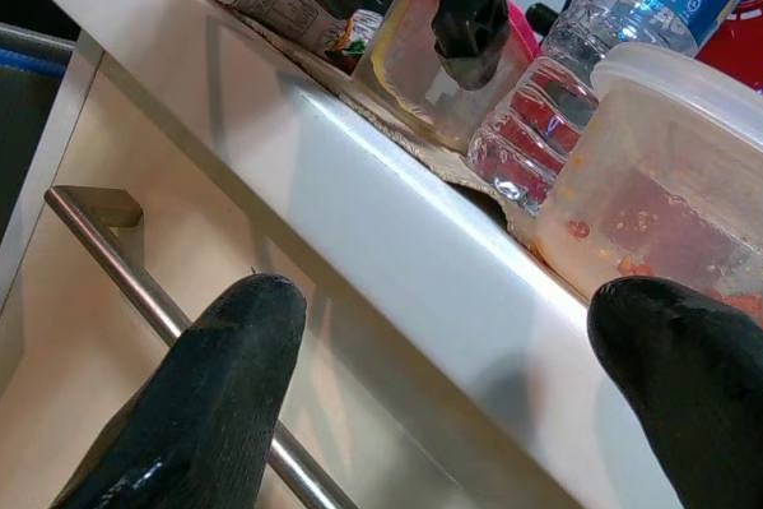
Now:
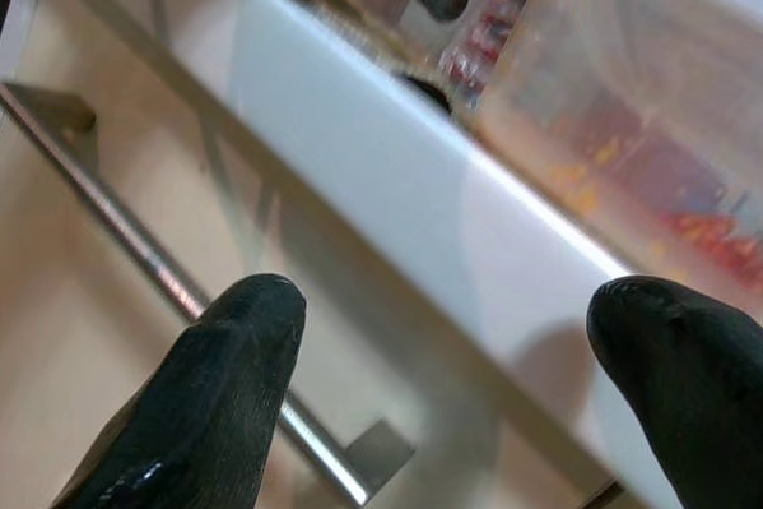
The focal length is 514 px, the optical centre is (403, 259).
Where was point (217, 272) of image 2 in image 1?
hidden
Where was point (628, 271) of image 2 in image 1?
hidden
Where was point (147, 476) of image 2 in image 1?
on the gripper
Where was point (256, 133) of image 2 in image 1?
[313, 244]
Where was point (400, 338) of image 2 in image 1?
[462, 451]
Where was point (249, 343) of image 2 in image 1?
on the gripper
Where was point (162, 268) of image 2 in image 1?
hidden
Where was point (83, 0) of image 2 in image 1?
[130, 100]
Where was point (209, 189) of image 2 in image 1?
hidden
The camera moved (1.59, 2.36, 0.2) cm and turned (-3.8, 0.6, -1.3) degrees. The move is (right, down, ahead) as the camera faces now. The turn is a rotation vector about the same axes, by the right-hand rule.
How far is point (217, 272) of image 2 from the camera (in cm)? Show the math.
Same point in image 1: hidden, so can't triangulate
Depth ≈ 19.2 cm
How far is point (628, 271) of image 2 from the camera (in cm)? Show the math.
Same point in image 1: hidden, so can't triangulate
Depth ≈ 12.3 cm
